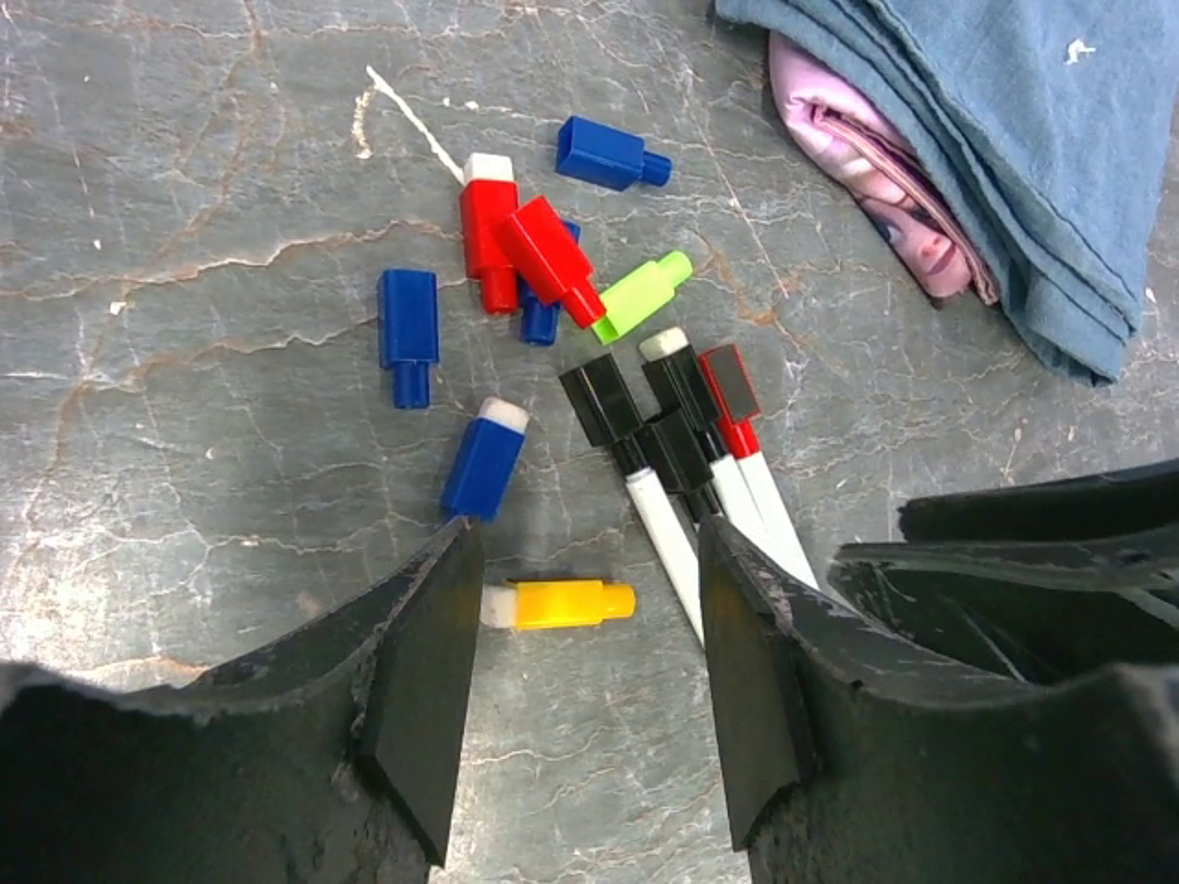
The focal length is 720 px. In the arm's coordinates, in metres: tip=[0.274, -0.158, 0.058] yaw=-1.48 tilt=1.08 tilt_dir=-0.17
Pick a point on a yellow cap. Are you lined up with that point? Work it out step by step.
Yellow cap: pixel (546, 603)
Where the gripper would land if lowered straight down: (512, 536)
Offset right in the picture ~ 0.006 m
Offset up in the picture ~ -0.017 m
Picture right, in the arm's axes = (cos(yaw), sin(yaw)) = (cos(-1.48), sin(-1.48)) = (0.091, -0.996)
Picture up, in the arm's axes = (-sin(yaw), cos(yaw)) = (0.996, 0.091)
Move = offset right * picture right + offset up * picture up = 0.006 * (0.091, -0.996) + (-0.017) * (0.996, 0.091) = (-0.016, -0.008) m
Goal = tip + move = (0.274, -0.158) + (-0.016, -0.008) = (0.258, -0.166) m
Distance to move = sqrt((-0.016)**2 + (-0.008)**2) = 0.018 m
Lined up (within 0.02 m)? 0.018 < 0.02, so yes
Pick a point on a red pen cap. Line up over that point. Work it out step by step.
Red pen cap: pixel (723, 367)
Where the gripper would land if lowered straight down: (512, 536)
Offset right in the picture ~ 0.060 m
Offset up in the picture ~ 0.049 m
Picture right, in the arm's axes = (cos(yaw), sin(yaw)) = (cos(-1.48), sin(-1.48)) = (0.091, -0.996)
Picture up, in the arm's axes = (-sin(yaw), cos(yaw)) = (0.996, 0.091)
Move = offset right * picture right + offset up * picture up = 0.060 * (0.091, -0.996) + 0.049 * (0.996, 0.091) = (0.054, -0.055) m
Goal = tip + move = (0.274, -0.158) + (0.054, -0.055) = (0.328, -0.213) m
Distance to move = sqrt(0.054**2 + (-0.055)**2) = 0.077 m
Lined up before moving (within 0.02 m)? 0.077 >= 0.02, so no
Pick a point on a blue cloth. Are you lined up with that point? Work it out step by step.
Blue cloth: pixel (1041, 148)
Where the gripper would land if lowered straight down: (512, 536)
Offset right in the picture ~ 0.175 m
Offset up in the picture ~ 0.133 m
Picture right, in the arm's axes = (cos(yaw), sin(yaw)) = (cos(-1.48), sin(-1.48)) = (0.091, -0.996)
Picture up, in the arm's axes = (-sin(yaw), cos(yaw)) = (0.996, 0.091)
Move = offset right * picture right + offset up * picture up = 0.175 * (0.091, -0.996) + 0.133 * (0.996, 0.091) = (0.148, -0.162) m
Goal = tip + move = (0.274, -0.158) + (0.148, -0.162) = (0.422, -0.320) m
Distance to move = sqrt(0.148**2 + (-0.162)**2) = 0.219 m
Lined up (within 0.02 m)? 0.219 >= 0.02, so no
